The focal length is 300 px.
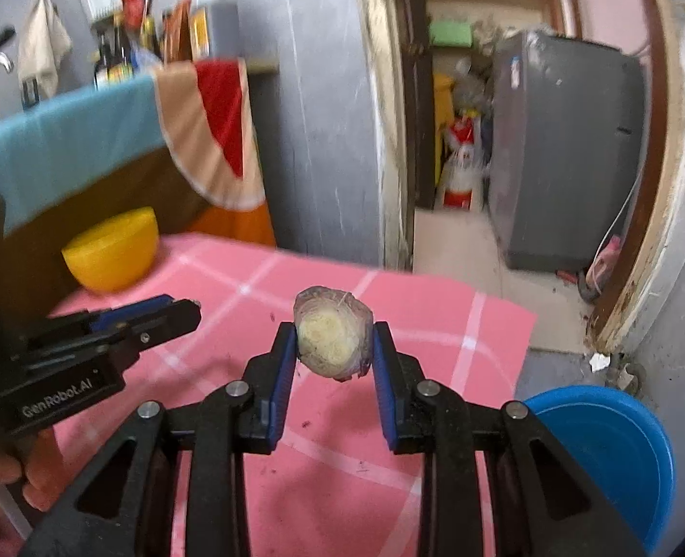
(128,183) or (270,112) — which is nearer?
(128,183)

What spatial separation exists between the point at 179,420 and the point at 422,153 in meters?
1.416

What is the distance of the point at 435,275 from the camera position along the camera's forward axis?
1.037m

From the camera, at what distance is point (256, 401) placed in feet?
0.243

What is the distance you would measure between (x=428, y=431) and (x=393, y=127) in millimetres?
581

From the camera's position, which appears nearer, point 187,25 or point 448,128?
point 187,25

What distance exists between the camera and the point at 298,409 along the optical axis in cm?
17.4

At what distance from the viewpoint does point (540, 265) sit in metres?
0.920

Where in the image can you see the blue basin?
(611,454)

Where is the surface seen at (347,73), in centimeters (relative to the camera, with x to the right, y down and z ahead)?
(1.4, -39.4, 47.4)

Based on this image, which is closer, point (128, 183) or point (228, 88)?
point (128, 183)

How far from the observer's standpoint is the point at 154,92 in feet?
0.912

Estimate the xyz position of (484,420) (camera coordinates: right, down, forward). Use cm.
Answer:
(4.0, 4.0, 6.9)

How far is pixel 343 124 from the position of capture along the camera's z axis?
547 mm

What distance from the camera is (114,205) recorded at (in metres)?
0.307

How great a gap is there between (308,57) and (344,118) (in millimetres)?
154

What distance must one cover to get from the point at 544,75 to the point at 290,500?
1007 mm

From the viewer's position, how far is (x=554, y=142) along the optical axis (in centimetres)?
65.3
